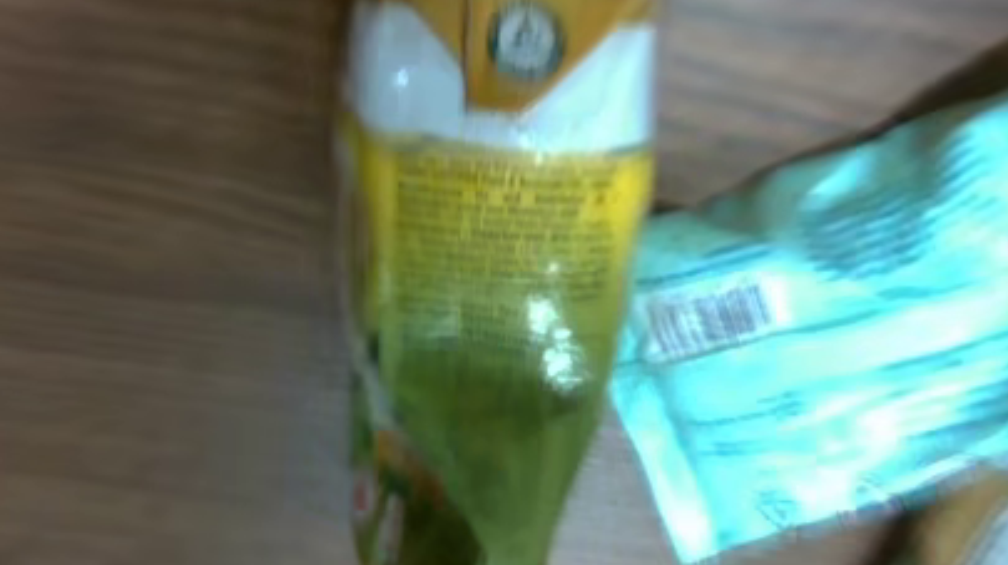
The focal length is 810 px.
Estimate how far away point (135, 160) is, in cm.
16.8
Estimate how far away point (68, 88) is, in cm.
16.0
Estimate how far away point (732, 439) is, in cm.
17.5
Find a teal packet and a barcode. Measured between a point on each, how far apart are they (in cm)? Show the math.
Teal packet: pixel (971, 292), depth ≈ 14.9 cm
Barcode: pixel (700, 324), depth ≈ 16.4 cm
Difference across the image ≈ 4.8 cm
Depth difference = 16.4 - 14.9 = 1.5 cm
Total distance = sqrt(difference across the image^2 + depth difference^2) = sqrt(4.8^2 + 1.5^2) = 5.0 cm
